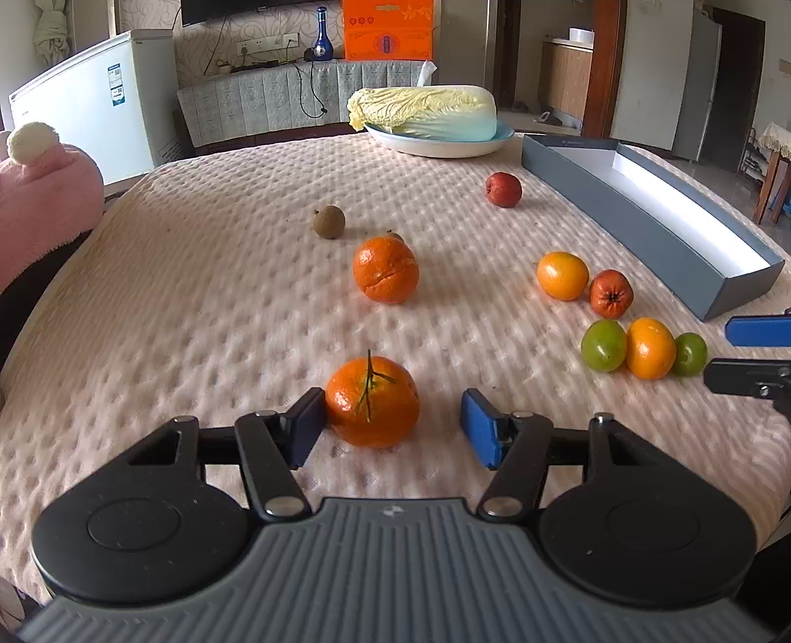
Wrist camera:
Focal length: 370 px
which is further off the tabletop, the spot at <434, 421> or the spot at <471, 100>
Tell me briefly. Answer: The spot at <471, 100> is higher.
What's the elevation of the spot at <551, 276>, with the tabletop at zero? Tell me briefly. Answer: It's 16 mm up.
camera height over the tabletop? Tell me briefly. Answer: The camera is at 146 mm.
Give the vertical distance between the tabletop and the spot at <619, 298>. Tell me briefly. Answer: It's 19 mm up.
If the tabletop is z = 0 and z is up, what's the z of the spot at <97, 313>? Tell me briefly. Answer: It's 0 mm up.
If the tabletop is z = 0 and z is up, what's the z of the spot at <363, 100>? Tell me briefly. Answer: It's 67 mm up.
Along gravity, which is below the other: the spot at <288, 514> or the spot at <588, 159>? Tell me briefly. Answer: The spot at <588, 159> is lower.
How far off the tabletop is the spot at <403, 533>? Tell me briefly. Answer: Its height is 83 mm.
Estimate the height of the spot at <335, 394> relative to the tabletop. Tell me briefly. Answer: Its height is 26 mm.
